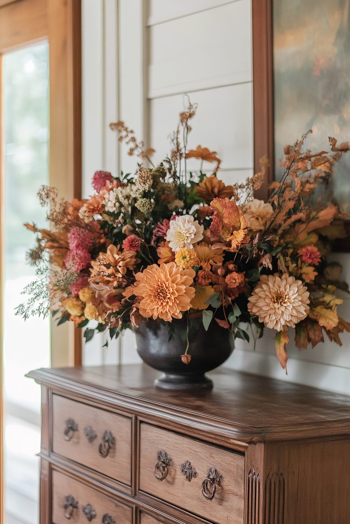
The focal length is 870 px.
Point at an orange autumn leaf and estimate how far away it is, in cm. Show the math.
Pixel: (281, 348)
Opposite edges: (280, 331), (286, 374)
Apparent size = sqrt((286 - 280)^2 + (374 - 331)^2) = 43 px
Physical size ≈ 10.5 cm
Depth = focal length * physical size / apparent size = 870 * 10.5 / 43 = 212.4 cm
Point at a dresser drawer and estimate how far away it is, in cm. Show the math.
Pixel: (92, 437)
Opposite edges: (52, 407), (130, 467)
Apparent size = sqrt((130 - 52)^2 + (467 - 407)^2) = 98 px
Physical size ≈ 26.0 cm
Depth = focal length * physical size / apparent size = 870 * 26.0 / 98 = 230.8 cm
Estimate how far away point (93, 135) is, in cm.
305.9
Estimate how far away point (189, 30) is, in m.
2.706
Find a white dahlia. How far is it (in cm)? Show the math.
Pixel: (279, 301)
Opposite edges: (249, 298), (308, 304)
Apparent size = sqrt((308 - 249)^2 + (304 - 298)^2) = 59 px
Physical size ≈ 14.2 cm
Depth = focal length * physical size / apparent size = 870 * 14.2 / 59 = 209.4 cm
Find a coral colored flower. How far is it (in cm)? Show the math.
Pixel: (165, 291)
Opposite edges: (139, 305), (195, 273)
Apparent size = sqrt((195 - 139)^2 + (305 - 273)^2) = 64 px
Physical size ≈ 15.2 cm
Depth = focal length * physical size / apparent size = 870 * 15.2 / 64 = 206.6 cm
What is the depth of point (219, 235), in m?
2.102
